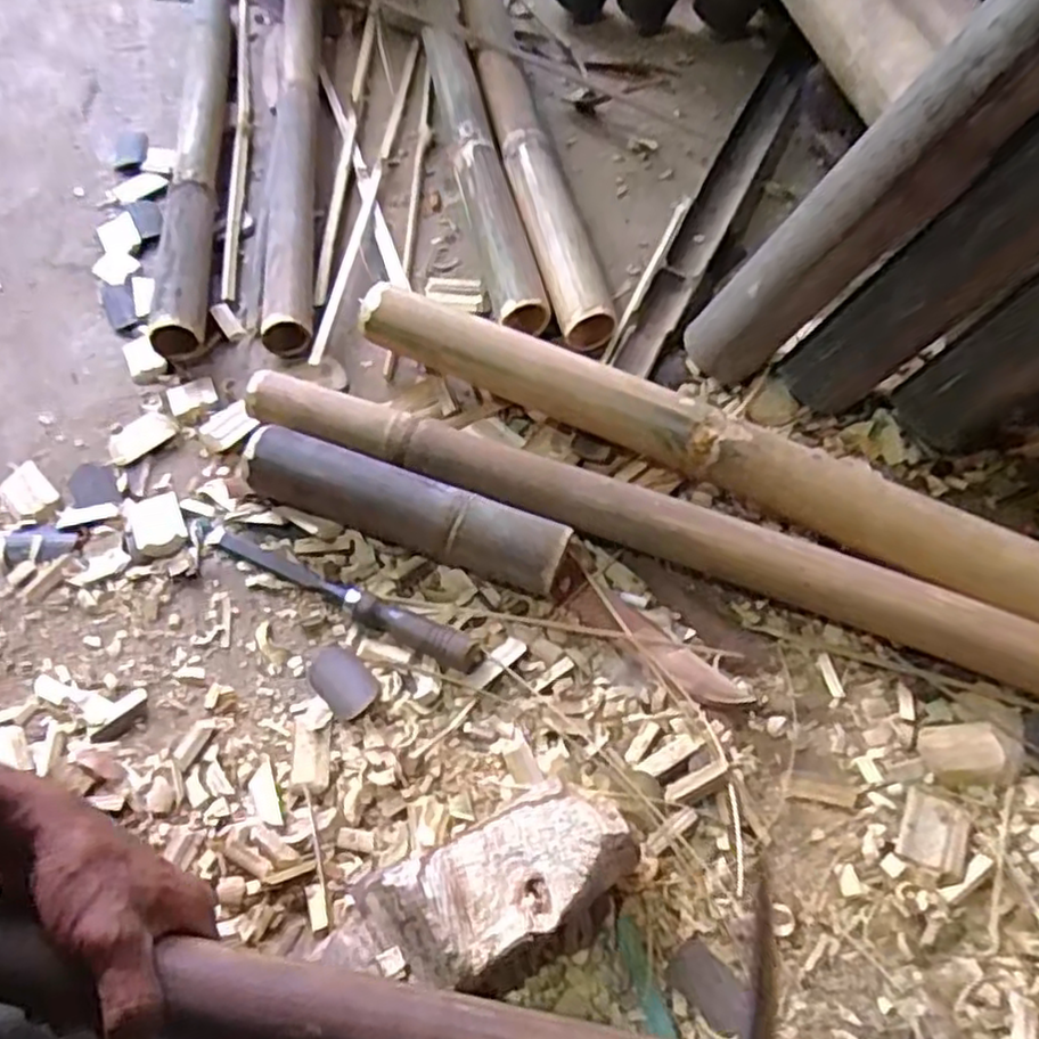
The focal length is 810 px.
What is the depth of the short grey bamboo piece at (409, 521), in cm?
65.3
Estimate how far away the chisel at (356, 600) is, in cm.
63.7
